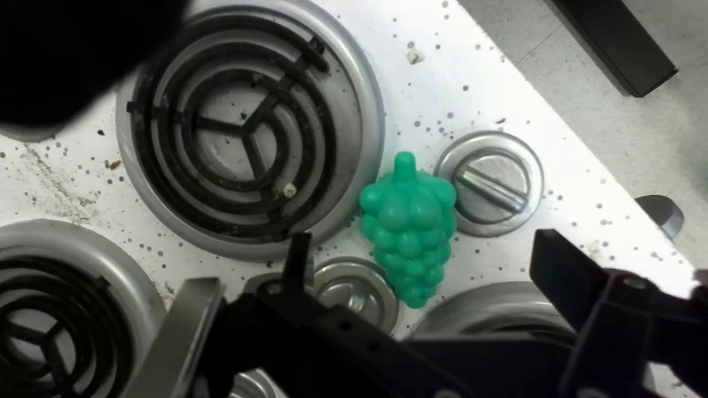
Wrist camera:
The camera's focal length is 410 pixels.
Tell me the distance between the table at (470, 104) and the burner at (243, 129).
(A) 46.6 centimetres
(B) 11.3 centimetres
(C) 18.1 centimetres
(D) 29.1 centimetres
Answer: (B) 11.3 centimetres
Tell me the distance between the green toy at (410, 230) and the knob at (491, 184).
(A) 9.5 centimetres
(B) 2.5 centimetres
(C) 4.9 centimetres
(D) 18.5 centimetres
Answer: (C) 4.9 centimetres
Check whether the green toy measures more than 11 centimetres from side to side.
(A) No
(B) Yes
Answer: (A) No
In this picture, how far from the camera is the table?
(A) 3.2 centimetres
(B) 19.7 centimetres
(C) 10.7 centimetres
(D) 5.8 centimetres
Answer: (B) 19.7 centimetres
